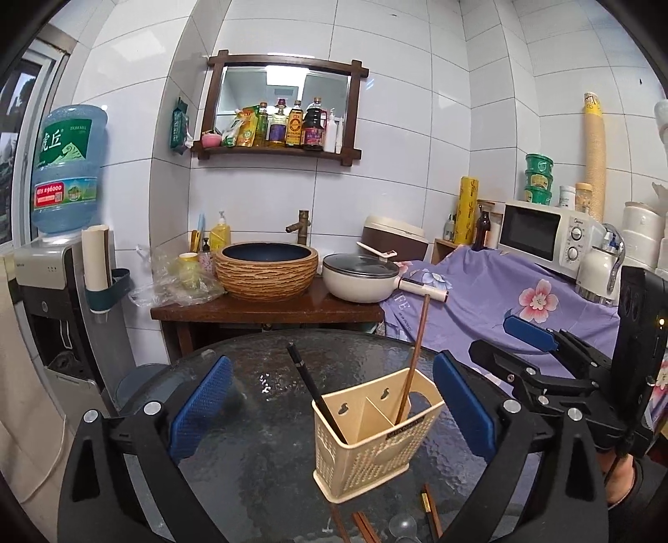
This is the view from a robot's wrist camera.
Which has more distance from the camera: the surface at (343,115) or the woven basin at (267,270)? the surface at (343,115)
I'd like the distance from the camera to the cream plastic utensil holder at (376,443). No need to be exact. ~21 cm
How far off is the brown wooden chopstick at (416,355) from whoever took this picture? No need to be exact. ~30 cm
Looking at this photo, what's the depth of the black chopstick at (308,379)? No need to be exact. ~23 cm
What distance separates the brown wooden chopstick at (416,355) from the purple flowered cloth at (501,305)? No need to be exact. ~75 cm
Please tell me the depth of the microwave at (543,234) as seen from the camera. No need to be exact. ~76 cm
